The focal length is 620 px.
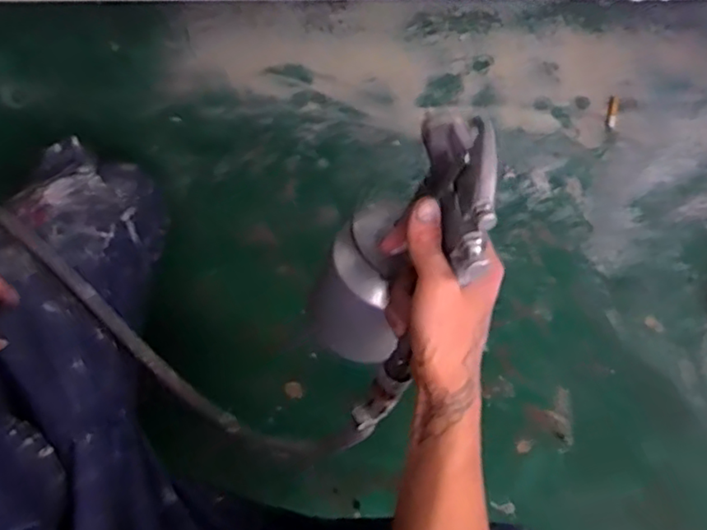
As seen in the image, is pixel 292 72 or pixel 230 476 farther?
pixel 292 72

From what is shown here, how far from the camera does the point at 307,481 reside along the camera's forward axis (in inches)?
28.52

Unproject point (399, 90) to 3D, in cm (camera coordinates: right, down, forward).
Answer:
(6.4, -24.2, 86.5)

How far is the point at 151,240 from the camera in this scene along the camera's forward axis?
0.684 meters

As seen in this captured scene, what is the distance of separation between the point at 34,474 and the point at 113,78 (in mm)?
583

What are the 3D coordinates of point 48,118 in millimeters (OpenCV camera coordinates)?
(-421, -201, 858)

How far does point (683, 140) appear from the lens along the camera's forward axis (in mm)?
843

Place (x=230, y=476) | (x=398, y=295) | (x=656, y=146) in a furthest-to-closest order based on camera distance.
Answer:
1. (x=656, y=146)
2. (x=230, y=476)
3. (x=398, y=295)

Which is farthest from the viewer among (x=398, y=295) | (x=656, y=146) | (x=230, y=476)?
(x=656, y=146)

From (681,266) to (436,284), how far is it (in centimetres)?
54.6

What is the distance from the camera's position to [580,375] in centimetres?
76.2

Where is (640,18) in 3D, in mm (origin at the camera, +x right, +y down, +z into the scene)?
(410, -352, 889)

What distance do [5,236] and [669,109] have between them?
83.1cm

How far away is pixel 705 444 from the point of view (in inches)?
28.93

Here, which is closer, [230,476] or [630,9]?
[230,476]

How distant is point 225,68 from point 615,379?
0.657 metres

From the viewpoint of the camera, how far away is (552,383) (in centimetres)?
75.9

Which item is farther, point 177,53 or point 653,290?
point 177,53

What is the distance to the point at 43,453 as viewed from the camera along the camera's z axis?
0.469 meters

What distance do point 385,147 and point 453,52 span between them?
175 mm

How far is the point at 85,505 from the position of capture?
45.6 cm

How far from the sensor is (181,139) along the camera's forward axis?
0.851m

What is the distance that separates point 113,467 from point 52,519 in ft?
0.194
